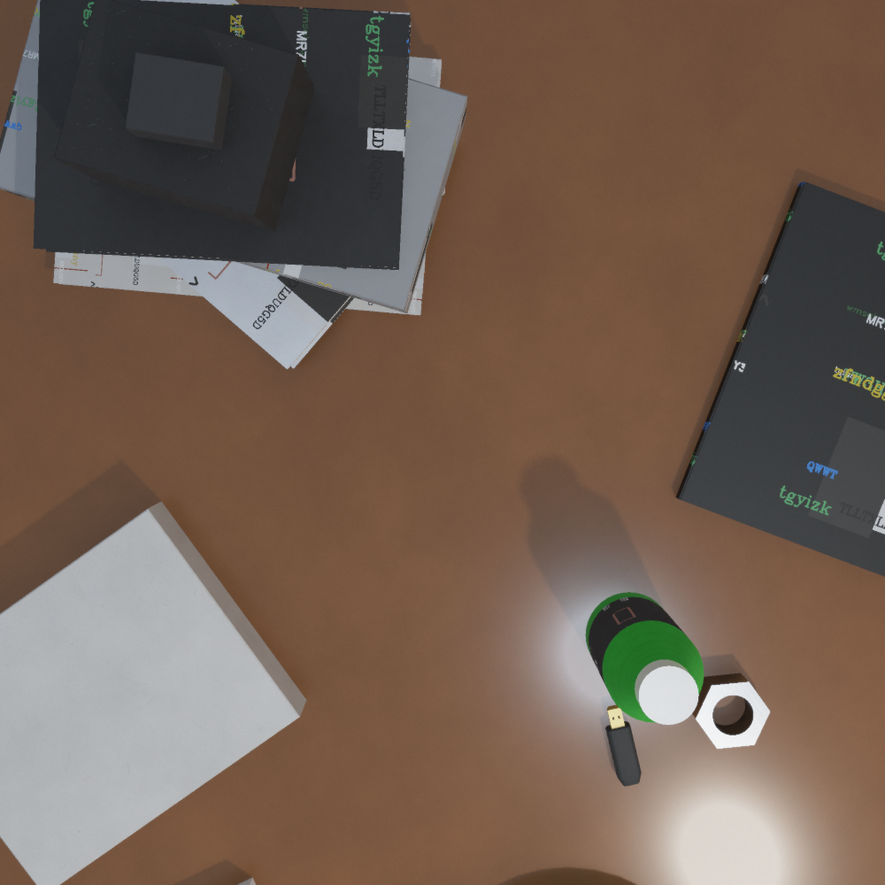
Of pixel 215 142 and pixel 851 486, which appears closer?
pixel 215 142

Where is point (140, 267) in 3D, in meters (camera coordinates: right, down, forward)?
(-0.177, -0.102, 0.715)

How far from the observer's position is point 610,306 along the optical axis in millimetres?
728

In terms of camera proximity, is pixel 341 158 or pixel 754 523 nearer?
pixel 341 158

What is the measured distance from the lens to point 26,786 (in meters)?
0.713

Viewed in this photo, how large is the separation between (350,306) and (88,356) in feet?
0.529

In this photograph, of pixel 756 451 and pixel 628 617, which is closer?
pixel 628 617

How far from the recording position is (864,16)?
71.6 cm

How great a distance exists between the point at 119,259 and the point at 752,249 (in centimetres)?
37.4

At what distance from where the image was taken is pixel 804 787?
75.0cm

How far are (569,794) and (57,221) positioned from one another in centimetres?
44.7

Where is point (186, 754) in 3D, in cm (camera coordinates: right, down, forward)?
(-15.0, 18.2, 71.2)

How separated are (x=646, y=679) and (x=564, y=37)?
1.224 feet

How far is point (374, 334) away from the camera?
730 mm

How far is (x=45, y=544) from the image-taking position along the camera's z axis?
739 mm

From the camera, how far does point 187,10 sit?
1.953ft

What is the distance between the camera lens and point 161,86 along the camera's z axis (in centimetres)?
50.8
